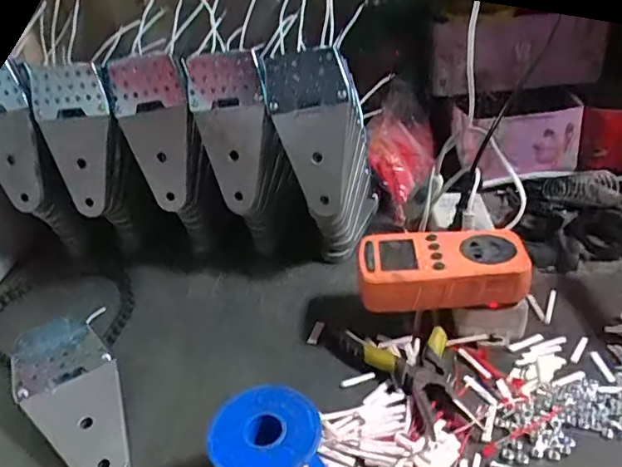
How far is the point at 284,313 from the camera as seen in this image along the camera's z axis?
0.503m

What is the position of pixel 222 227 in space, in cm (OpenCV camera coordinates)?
(-9.0, -0.6, 57.4)

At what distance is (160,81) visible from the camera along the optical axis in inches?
19.36

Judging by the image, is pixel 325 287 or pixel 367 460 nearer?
pixel 367 460

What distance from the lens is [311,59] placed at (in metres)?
0.451

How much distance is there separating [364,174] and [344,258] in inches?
3.60

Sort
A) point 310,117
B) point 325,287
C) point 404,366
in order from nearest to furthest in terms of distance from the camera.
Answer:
point 404,366 < point 310,117 < point 325,287

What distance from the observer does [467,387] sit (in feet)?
1.341

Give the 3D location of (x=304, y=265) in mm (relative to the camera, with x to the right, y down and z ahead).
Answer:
(-6, 31, 551)

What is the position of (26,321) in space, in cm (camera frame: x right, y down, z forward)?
(-25.7, 8.0, 51.3)

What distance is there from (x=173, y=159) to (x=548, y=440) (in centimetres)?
37.0

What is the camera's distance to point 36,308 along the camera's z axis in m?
0.528

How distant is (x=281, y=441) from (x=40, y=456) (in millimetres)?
187

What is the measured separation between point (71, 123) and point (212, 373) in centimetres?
25.5

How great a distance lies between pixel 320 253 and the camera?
1.839 ft

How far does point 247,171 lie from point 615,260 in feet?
1.150

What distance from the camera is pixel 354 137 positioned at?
0.506 m

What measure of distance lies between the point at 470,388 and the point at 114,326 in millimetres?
299

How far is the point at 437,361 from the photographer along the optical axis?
1.373 feet

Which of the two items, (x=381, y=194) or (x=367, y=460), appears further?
(x=381, y=194)

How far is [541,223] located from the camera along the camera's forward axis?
573mm

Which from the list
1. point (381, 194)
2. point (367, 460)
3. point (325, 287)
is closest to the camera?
point (367, 460)

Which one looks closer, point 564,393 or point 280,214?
point 564,393
